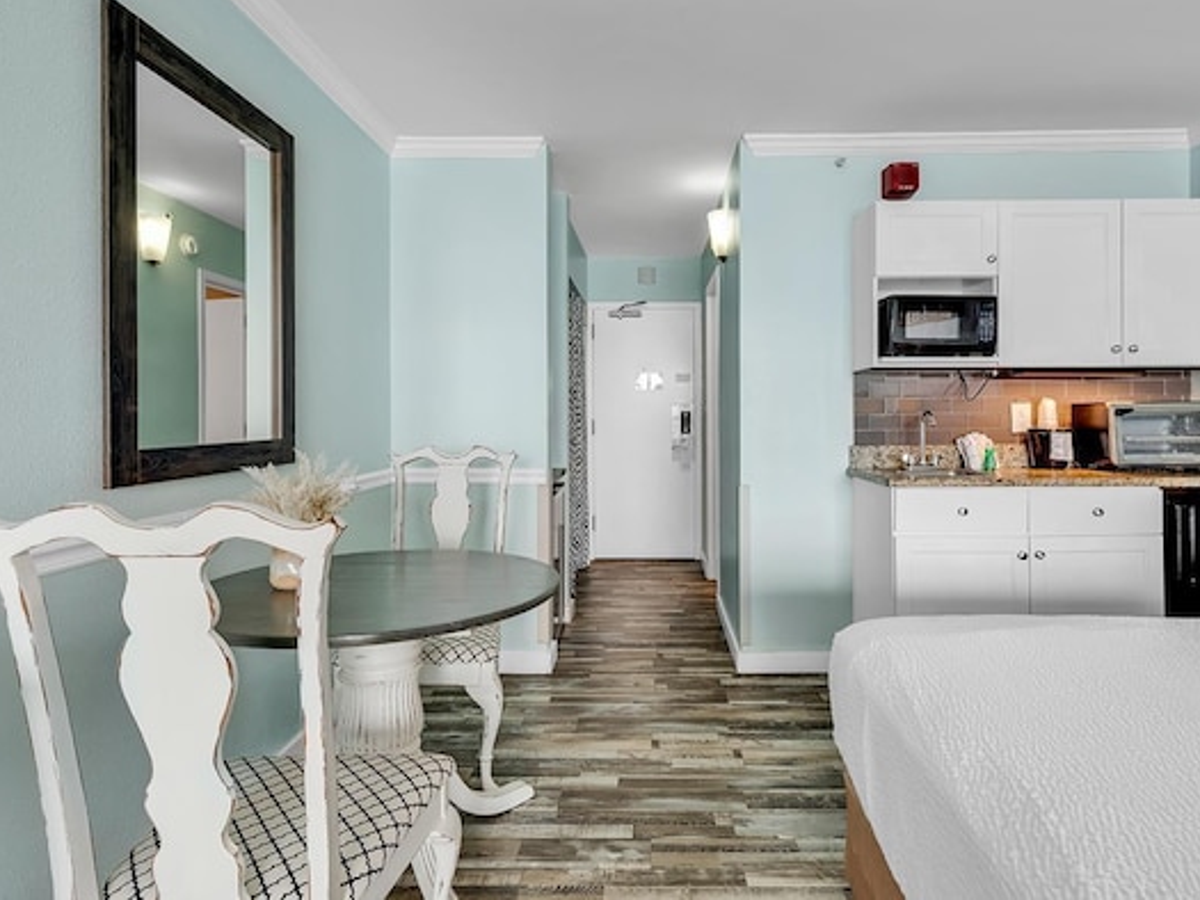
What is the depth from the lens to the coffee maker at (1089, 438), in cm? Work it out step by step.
Edge pixels: (1088, 402), (1091, 466)
Real span across the line of sight ~ 28.0 cm
Apparent span = sqrt((1091 - 1088)**2 + (466 - 402)**2) = 64 px
Focal length ~ 760 px
Distance = focal length * real span / apparent span = 760 * 28.0 / 64 = 332.5 cm
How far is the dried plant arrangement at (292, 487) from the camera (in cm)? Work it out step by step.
Edge pixels: (242, 469), (351, 499)
Real span across the line of sight ~ 27.3 cm
Apparent span = sqrt((351 - 242)**2 + (499 - 469)**2) = 113 px
Distance = focal length * real span / apparent span = 760 * 27.3 / 113 = 183.6 cm
